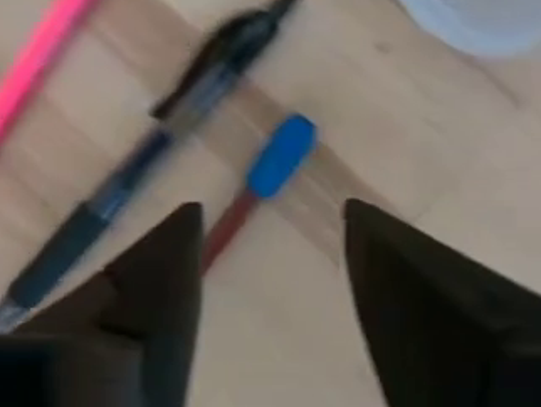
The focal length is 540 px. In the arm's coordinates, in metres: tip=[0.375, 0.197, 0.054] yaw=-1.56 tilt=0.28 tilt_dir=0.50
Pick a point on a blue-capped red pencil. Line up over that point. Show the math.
Blue-capped red pencil: at (261, 167)
Going straight down, the gripper lands at: (279, 173)
Error right in the image ≈ -0.006 m
Error up in the image ≈ 0.002 m
Image right, in the arm's axes = (cos(yaw), sin(yaw)) = (cos(-1.56), sin(-1.56)) = (0.011, -1.000)
Image up, in the arm's axes = (-sin(yaw), cos(yaw)) = (1.000, 0.011)
Move = error right × image right + error up × image up = -0.006 × (0.011, -1.000) + 0.002 × (1.000, 0.011) = (0.002, 0.006) m
Target = tip + move = (0.375, 0.197) + (0.002, 0.006) = (0.377, 0.203) m
Distance to move = √(0.002² + 0.006²) = 0.006 m
Lined up to begin with (within 0.02 m)? 0.006 < 0.02, so yes
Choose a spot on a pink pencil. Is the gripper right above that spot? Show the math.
Pink pencil: at (9, 95)
Going straight down, the gripper lands at: (279, 173)
Error right in the image ≈ -0.084 m
Error up in the image ≈ 0.022 m
Image right, in the arm's axes = (cos(yaw), sin(yaw)) = (cos(-1.56), sin(-1.56)) = (0.011, -1.000)
Image up, in the arm's axes = (-sin(yaw), cos(yaw)) = (1.000, 0.011)
Move = error right × image right + error up × image up = -0.084 × (0.011, -1.000) + 0.022 × (1.000, 0.011) = (0.021, 0.084) m
Target = tip + move = (0.375, 0.197) + (0.021, 0.084) = (0.396, 0.281) m
Distance to move = √(0.021² + 0.084²) = 0.087 m
Lined up (within 0.02 m)? 0.087 ≥ 0.02, so no
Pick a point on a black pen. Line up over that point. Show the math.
Black pen: at (143, 152)
Going straight down, the gripper lands at: (279, 173)
Error right in the image ≈ -0.041 m
Error up in the image ≈ 0.005 m
Image right, in the arm's axes = (cos(yaw), sin(yaw)) = (cos(-1.56), sin(-1.56)) = (0.011, -1.000)
Image up, in the arm's axes = (-sin(yaw), cos(yaw)) = (1.000, 0.011)
Move = error right × image right + error up × image up = -0.041 × (0.011, -1.000) + 0.005 × (1.000, 0.011) = (0.005, 0.041) m
Target = tip + move = (0.375, 0.197) + (0.005, 0.041) = (0.380, 0.238) m
Distance to move = √(0.005² + 0.041²) = 0.041 m
Lined up to begin with (within 0.02 m)? 0.041 ≥ 0.02, so no
